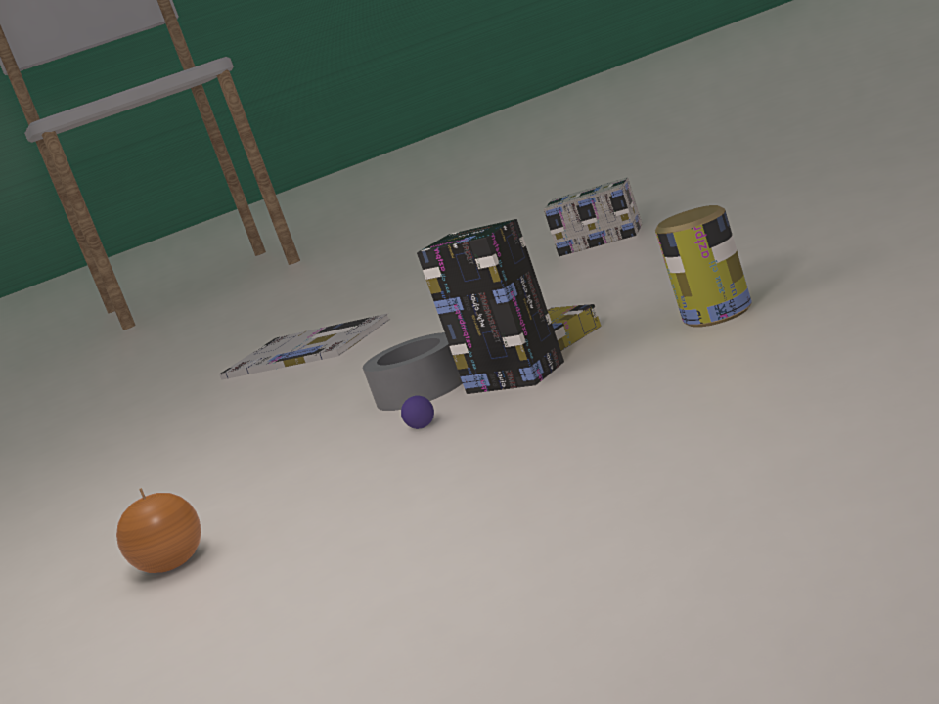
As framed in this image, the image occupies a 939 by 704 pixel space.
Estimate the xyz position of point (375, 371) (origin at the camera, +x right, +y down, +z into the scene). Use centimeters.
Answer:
(-10.4, 2.1, 141.3)

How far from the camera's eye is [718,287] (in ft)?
4.29

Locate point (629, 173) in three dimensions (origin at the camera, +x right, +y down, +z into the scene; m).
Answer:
(0.305, -0.340, 2.455)

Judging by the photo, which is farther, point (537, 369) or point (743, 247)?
point (743, 247)

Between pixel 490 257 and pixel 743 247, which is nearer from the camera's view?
pixel 490 257

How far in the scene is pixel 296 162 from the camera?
477.2cm

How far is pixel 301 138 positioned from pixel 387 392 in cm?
349.6

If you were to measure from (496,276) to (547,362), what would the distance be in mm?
114

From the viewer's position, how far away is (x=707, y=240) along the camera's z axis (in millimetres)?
1297

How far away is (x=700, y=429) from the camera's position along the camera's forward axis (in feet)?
3.46

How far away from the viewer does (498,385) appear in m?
1.36

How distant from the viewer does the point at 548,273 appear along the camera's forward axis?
1.84 metres

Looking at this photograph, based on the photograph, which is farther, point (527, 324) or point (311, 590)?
point (527, 324)

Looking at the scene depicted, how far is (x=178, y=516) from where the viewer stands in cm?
113.8

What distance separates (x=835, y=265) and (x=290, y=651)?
766 mm

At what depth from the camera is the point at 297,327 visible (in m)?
2.09

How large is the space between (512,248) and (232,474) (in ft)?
1.28

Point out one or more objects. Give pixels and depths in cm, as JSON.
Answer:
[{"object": "book", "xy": [305, 346], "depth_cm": 186.5}, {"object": "box", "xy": [593, 217], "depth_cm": 188.9}]
